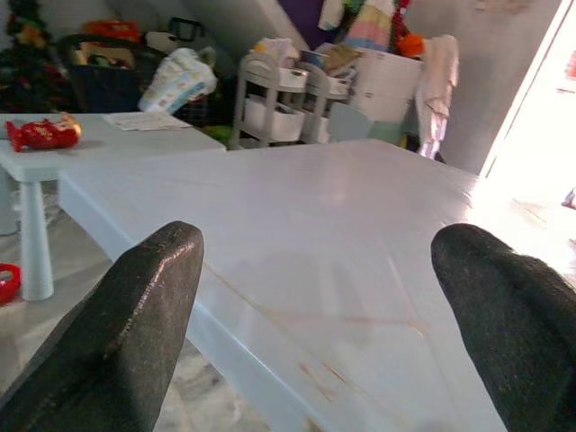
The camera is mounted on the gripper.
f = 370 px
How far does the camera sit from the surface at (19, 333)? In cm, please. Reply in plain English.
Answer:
I'd estimate 106.1 centimeters.
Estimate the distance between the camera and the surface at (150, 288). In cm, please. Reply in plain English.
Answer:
Maybe 6.8 centimeters.
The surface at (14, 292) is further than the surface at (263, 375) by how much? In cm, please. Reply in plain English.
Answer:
by 94.1 centimeters
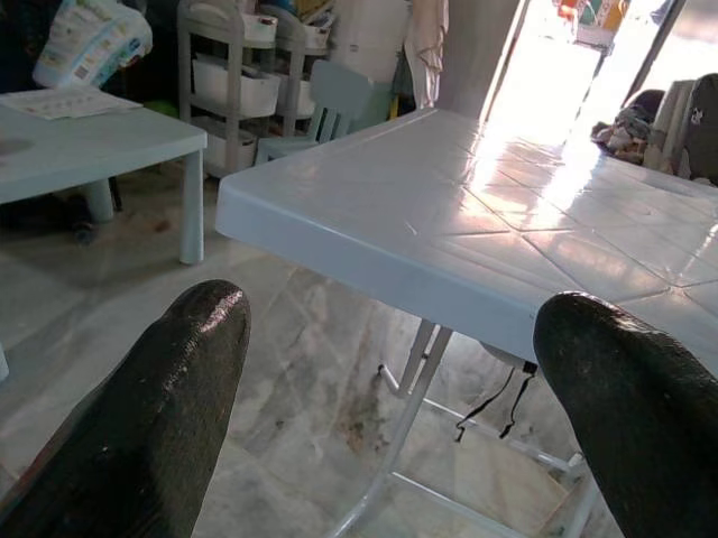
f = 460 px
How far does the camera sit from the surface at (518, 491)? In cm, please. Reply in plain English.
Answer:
I'd estimate 103.1 centimeters.
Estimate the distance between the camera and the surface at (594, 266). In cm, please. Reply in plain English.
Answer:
Maybe 38.6 centimeters.
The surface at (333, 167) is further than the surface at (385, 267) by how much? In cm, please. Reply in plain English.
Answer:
by 14.3 centimeters
